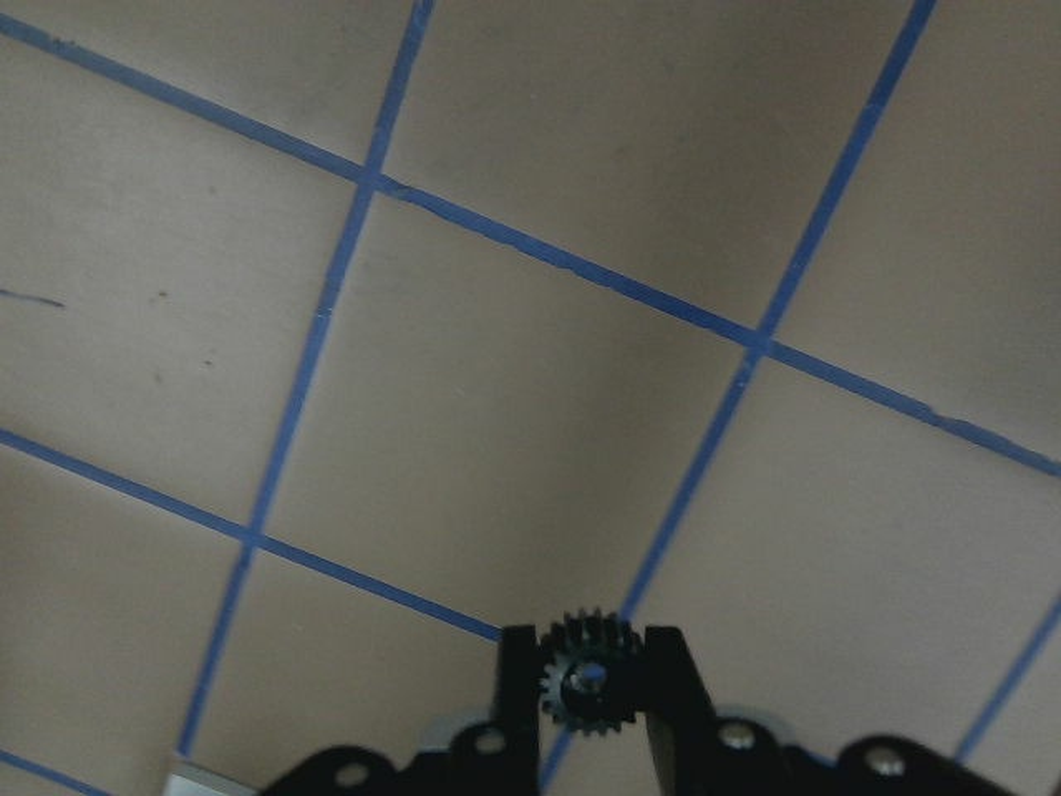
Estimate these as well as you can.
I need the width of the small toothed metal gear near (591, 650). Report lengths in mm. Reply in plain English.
The width across the small toothed metal gear near (591, 650) works out to 16 mm.
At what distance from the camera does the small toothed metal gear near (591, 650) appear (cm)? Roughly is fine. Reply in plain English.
In this image, the depth of the small toothed metal gear near (591, 650) is roughly 15 cm.
